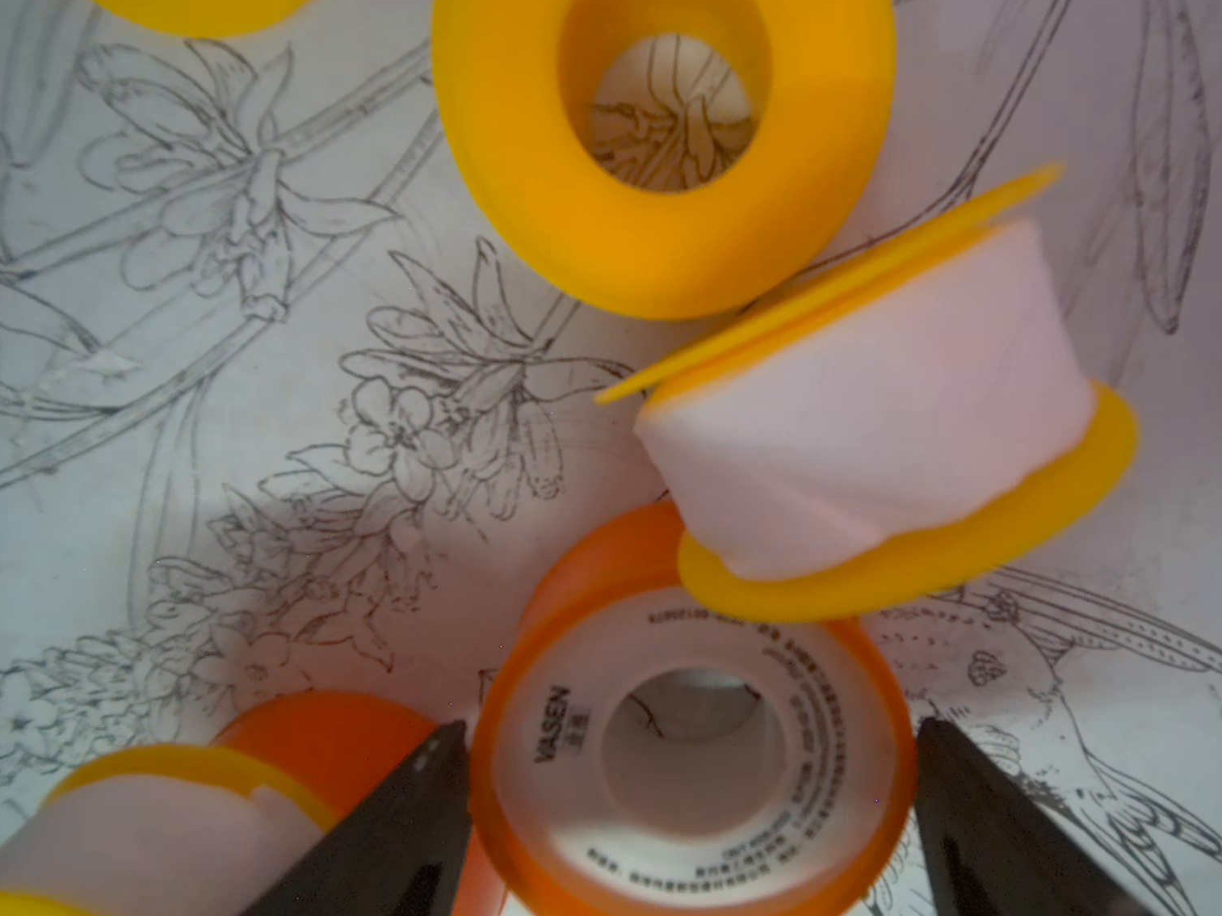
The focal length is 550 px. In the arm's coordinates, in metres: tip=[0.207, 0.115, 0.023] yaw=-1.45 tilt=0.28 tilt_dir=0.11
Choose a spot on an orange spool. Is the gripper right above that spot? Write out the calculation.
Orange spool: pixel (813, 768)
Going straight down, the gripper lands at: (696, 703)
Offset right in the image: about 0.020 m
Offset up in the image: about 0.004 m
Image right, in the arm's axes = (cos(yaw), sin(yaw)) = (cos(-1.45), sin(-1.45)) = (0.121, -0.993)
Image up, in the arm's axes = (-sin(yaw), cos(yaw)) = (0.993, 0.121)
Move = offset right * image right + offset up * image up = 0.020 * (0.121, -0.993) + 0.004 * (0.993, 0.121) = (0.006, -0.019) m
Target = tip + move = (0.207, 0.115) + (0.006, -0.019) = (0.213, 0.096) m
Length of the move = sqrt(0.006^2 + (-0.019)^2) = 0.01992 m
Lined up (within 0.02 m)? 0.01992 < 0.02, so yes
